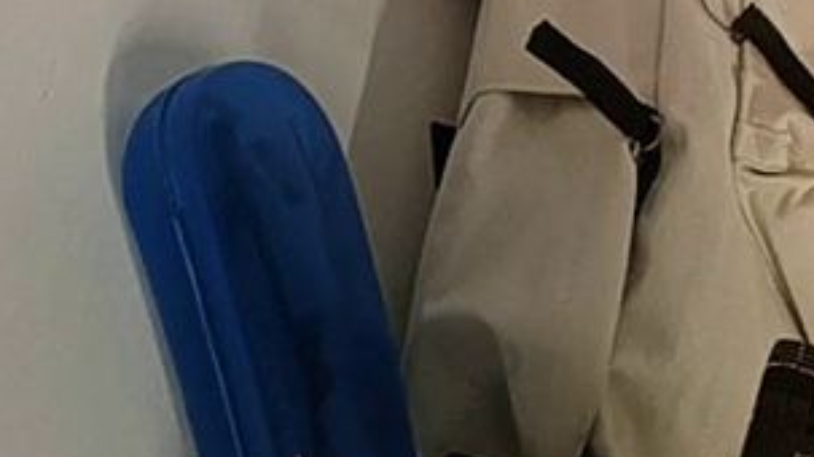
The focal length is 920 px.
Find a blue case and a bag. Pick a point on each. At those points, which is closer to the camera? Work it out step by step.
Blue case: at (243, 213), depth ≈ 23.4 cm
Bag: at (678, 186), depth ≈ 25.7 cm
Depths: 23.4 < 25.7
Answer: blue case
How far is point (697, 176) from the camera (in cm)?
25.7
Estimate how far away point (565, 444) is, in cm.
25.3
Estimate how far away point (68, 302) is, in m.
0.231
